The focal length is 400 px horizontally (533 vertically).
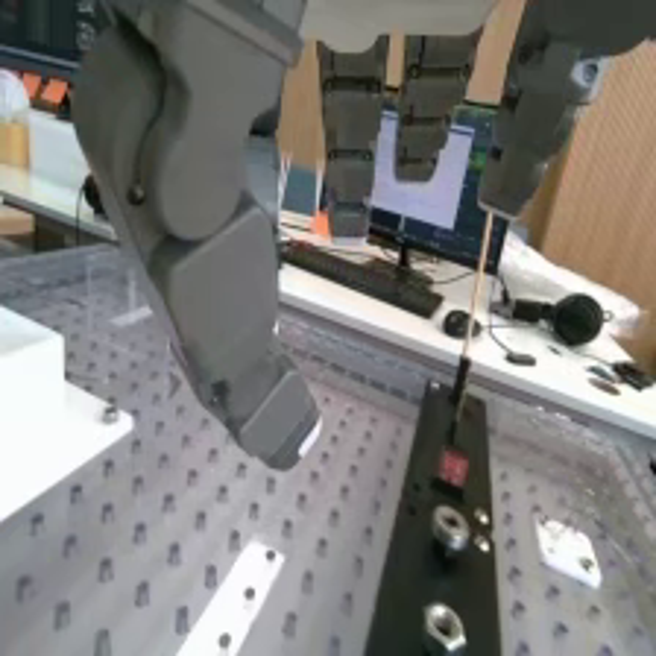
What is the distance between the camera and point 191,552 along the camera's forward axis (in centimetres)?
23.3

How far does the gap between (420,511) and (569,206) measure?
250.1 centimetres

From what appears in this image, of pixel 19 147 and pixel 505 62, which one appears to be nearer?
pixel 19 147

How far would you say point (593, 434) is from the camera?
1.519ft

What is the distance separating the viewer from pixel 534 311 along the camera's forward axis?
1.068 m

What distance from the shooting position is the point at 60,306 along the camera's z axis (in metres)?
0.447

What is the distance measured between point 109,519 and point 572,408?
0.781 meters

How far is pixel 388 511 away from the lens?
294mm

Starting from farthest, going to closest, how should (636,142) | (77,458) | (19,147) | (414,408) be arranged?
(636,142) → (19,147) → (414,408) → (77,458)

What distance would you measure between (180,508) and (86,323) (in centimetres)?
25.2

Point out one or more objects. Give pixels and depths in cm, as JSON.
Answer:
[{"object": "white container", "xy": [30, 396], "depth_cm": 25.0}, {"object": "larger nut", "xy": [443, 628], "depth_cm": 20.1}, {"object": "bearing", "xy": [449, 528], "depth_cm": 25.6}]

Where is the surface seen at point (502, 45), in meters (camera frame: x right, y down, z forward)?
(1.054, -1.316, 2.469)

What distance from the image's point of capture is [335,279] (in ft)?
3.422

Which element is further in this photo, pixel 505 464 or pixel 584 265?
pixel 584 265

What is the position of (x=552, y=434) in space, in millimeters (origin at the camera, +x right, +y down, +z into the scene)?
(244, 91, 444)

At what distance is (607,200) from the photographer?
89.10 inches

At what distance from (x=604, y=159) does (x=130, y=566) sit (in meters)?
2.719

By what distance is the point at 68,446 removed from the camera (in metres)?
0.271
